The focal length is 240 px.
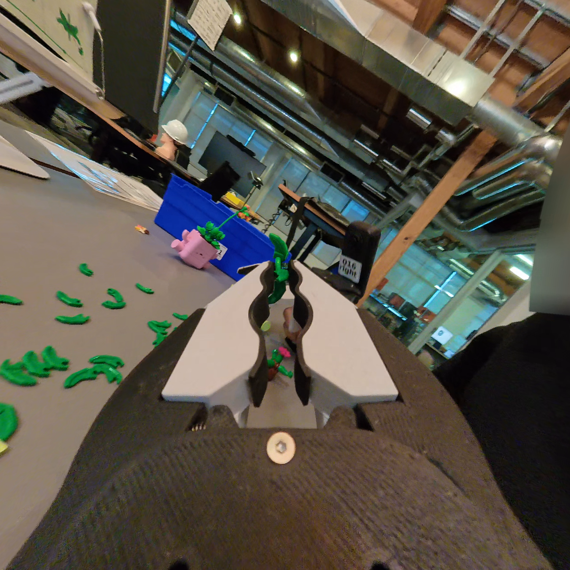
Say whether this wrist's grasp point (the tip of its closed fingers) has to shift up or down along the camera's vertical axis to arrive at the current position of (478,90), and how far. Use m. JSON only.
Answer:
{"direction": "up", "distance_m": 1.638}

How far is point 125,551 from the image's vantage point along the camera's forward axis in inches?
1.49

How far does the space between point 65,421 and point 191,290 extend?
0.729 feet

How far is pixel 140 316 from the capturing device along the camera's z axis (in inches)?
8.67

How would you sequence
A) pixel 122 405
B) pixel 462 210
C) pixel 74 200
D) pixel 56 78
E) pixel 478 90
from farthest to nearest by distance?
pixel 462 210 → pixel 478 90 → pixel 74 200 → pixel 56 78 → pixel 122 405

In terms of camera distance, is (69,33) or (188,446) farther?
(69,33)

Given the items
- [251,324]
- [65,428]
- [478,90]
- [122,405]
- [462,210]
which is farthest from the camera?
[462,210]

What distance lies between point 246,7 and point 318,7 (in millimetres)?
2237

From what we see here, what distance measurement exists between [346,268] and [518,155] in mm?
2712

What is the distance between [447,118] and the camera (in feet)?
7.605

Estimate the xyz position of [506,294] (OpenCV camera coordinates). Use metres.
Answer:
(3.605, 0.162, 3.885)

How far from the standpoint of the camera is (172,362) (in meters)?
0.073

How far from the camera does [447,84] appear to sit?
2.065m

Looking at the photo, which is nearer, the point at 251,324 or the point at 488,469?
the point at 488,469

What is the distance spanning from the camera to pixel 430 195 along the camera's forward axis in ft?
8.688

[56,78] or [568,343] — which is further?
[56,78]

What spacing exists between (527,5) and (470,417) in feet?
11.335

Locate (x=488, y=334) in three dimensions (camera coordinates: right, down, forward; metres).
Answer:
(0.293, 0.072, 0.345)

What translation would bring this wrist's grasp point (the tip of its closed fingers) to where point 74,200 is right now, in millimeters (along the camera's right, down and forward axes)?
(-300, -106, 188)

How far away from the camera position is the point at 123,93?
0.368 metres

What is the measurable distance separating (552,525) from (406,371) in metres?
0.234

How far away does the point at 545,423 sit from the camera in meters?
0.211

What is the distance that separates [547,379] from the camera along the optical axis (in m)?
0.232

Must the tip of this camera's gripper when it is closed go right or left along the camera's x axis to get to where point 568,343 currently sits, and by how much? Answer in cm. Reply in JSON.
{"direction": "right", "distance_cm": 28.6}

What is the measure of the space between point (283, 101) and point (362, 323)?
5824 millimetres

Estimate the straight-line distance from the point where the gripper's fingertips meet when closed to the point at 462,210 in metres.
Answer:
4.414

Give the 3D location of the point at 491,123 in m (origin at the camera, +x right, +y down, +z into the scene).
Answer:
(1.835, -1.437, 2.122)
